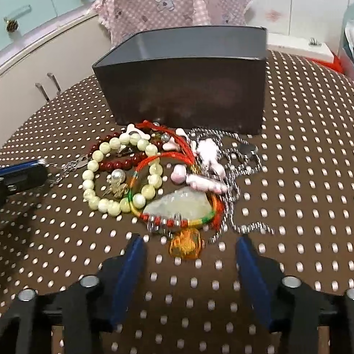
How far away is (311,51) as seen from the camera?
97.7cm

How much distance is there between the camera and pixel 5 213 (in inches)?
6.88

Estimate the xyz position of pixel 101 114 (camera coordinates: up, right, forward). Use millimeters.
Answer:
(71, -87, 241)

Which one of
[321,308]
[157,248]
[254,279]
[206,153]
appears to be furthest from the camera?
[206,153]

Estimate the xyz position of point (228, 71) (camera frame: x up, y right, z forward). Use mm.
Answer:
(72, 34, 138)

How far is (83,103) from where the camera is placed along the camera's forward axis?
0.269m

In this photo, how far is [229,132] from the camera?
0.182 m

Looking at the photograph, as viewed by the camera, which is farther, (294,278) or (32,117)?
(32,117)

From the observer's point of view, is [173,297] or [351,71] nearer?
[173,297]

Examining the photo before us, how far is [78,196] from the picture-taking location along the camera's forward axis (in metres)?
0.169

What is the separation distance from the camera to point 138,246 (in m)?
0.108

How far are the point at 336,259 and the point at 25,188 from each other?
22.3 cm

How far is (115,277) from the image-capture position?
3.20 inches

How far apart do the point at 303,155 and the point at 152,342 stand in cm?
16.5

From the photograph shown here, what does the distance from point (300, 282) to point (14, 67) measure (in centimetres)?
87.3

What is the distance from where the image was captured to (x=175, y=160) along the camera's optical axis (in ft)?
0.571

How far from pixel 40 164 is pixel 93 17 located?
3.199 feet
